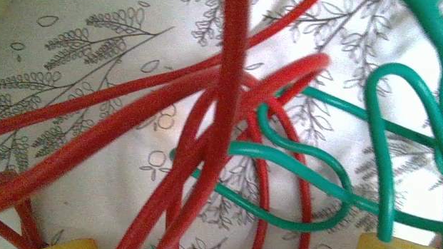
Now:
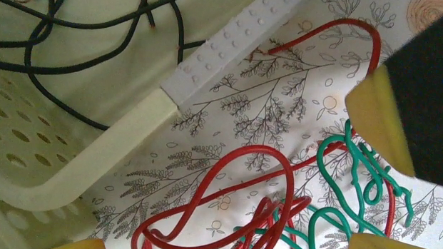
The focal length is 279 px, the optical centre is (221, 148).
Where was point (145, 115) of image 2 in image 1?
out of view
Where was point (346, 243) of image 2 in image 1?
[404, 157]
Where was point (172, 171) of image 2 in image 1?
[59, 71]
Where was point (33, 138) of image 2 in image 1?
out of view
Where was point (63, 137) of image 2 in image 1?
out of view
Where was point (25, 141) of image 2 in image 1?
out of view
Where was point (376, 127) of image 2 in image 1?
out of view
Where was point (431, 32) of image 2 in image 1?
moved
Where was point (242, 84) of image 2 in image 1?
out of view
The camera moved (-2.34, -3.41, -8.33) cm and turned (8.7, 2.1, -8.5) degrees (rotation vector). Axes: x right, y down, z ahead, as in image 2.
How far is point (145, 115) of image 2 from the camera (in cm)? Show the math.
Same point in image 1: out of view, so can't triangulate
Depth by eye: about 9.6 cm
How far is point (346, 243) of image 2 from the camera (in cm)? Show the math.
Same point in image 1: (404, 157)
Lens distortion: small
With the camera's turn undone = (404, 157) rotated by (-8.7, -2.1, 8.5) degrees = (387, 226)
Shift in x = 387 - 346 = 41 px
Pixels from centre = 387 - 221 = 166 px
Depth = (focal length * move right - pixels from centre * move ahead) / shift = (279 * (-2.34) - 166 * (-8.33)) / 41 = (-652.86 - (-1382.78)) / 41 = 729.92 / 41 = 17.8 cm
